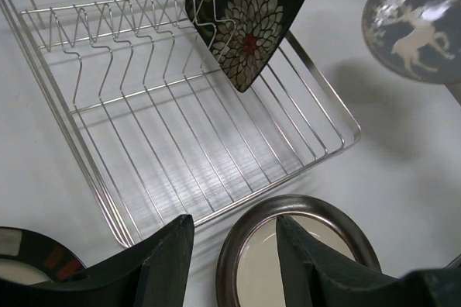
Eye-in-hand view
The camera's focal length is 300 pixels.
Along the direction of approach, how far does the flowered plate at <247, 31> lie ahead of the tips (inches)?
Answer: About 13.2 in.
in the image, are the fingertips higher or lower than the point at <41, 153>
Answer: Lower.
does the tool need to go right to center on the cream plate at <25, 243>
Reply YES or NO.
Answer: NO.
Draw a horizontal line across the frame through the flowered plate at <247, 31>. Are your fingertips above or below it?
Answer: Below.
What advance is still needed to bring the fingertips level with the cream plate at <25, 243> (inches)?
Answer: About 2.6 in.
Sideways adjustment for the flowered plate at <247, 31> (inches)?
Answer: Right: 0.4 in.
